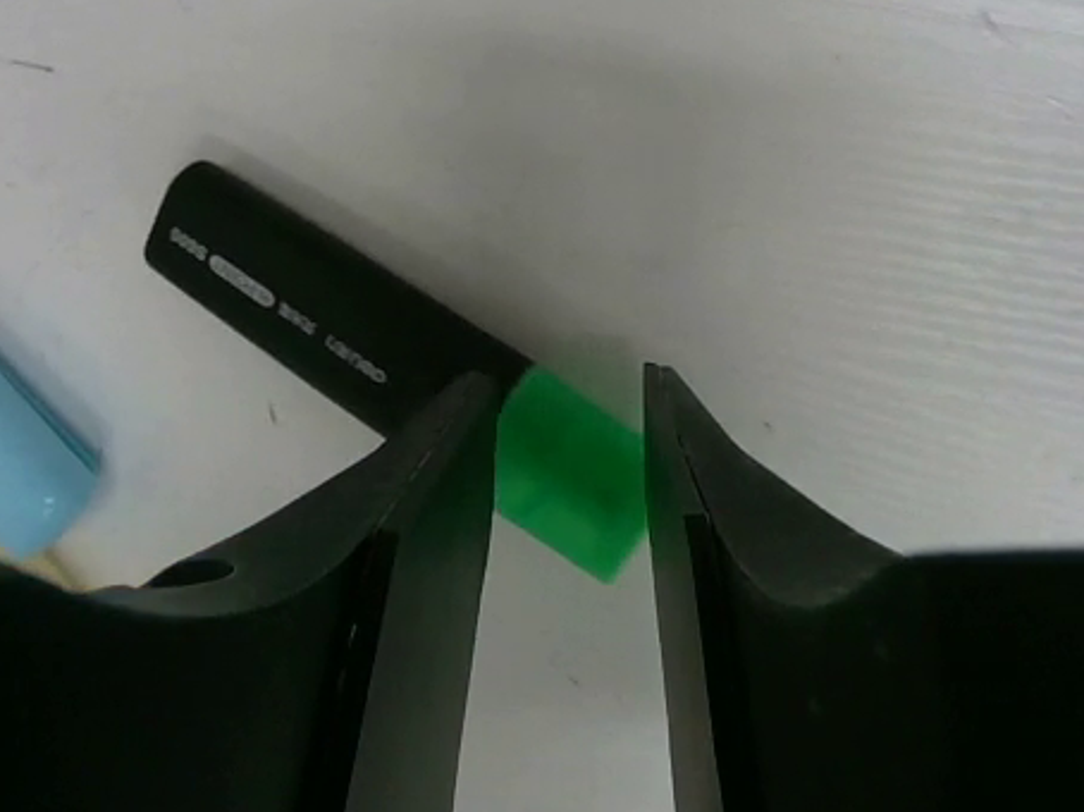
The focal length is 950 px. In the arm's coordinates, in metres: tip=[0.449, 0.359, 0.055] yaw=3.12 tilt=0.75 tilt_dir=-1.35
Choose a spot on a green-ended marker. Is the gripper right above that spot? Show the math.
Green-ended marker: pixel (366, 337)
Where the gripper would land: (598, 357)
Error right in the picture ≈ -0.038 m
Error up in the picture ≈ 0.005 m
Picture right, in the arm's axes = (cos(yaw), sin(yaw)) = (cos(3.12), sin(3.12)) = (-1.000, 0.022)
Picture up, in the arm's axes = (-sin(yaw), cos(yaw)) = (-0.022, -1.000)
Move = error right · picture right + error up · picture up = -0.038 · (-1.000, 0.022) + 0.005 · (-0.022, -1.000) = (0.038, -0.006) m
New position = tip + move = (0.449, 0.359) + (0.038, -0.006) = (0.487, 0.353) m
Length of the move = √(0.038² + (-0.006)²) = 0.038 m
Lined up (within 0.02 m)? 0.038 ≥ 0.02, so no
